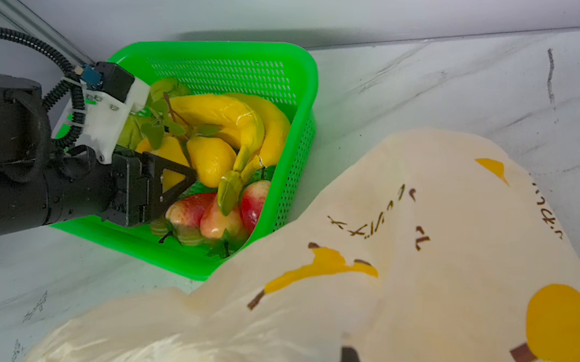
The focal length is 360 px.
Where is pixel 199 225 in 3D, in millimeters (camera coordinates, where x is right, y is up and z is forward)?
(-103, -47, 444)

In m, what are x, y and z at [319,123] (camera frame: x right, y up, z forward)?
(0.042, 0.073, 0.484)

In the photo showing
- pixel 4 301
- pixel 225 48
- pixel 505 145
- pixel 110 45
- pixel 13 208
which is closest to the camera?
pixel 13 208

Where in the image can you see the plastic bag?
(463, 295)

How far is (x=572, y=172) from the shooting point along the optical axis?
0.334 meters

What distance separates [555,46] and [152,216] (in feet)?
1.585

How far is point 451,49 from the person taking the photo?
442mm

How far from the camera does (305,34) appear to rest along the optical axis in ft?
1.792

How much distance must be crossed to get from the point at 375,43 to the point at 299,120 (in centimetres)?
21.8

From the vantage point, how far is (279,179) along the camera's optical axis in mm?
362

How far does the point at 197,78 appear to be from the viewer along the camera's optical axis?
54.2cm

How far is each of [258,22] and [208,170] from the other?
0.240 m

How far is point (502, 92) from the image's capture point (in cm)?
39.4

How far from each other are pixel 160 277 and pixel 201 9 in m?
0.373

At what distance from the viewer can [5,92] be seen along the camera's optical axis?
279 mm

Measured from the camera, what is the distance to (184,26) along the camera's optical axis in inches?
24.30

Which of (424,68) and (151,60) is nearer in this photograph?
(424,68)

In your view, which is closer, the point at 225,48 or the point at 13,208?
the point at 13,208
